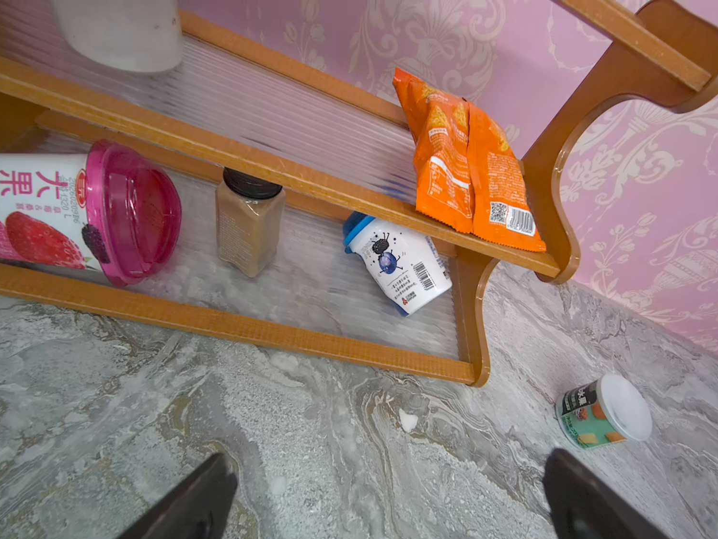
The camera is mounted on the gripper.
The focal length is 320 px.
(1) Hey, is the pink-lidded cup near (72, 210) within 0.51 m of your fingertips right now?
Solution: yep
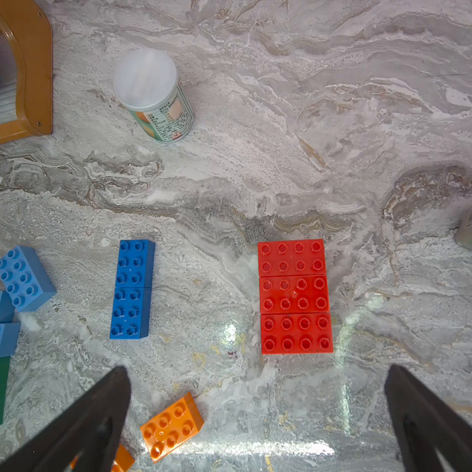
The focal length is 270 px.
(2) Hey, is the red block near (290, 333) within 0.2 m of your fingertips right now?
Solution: yep
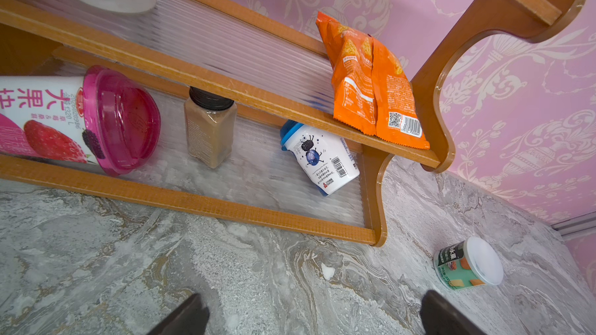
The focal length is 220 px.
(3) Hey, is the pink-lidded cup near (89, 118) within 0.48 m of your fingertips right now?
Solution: yep
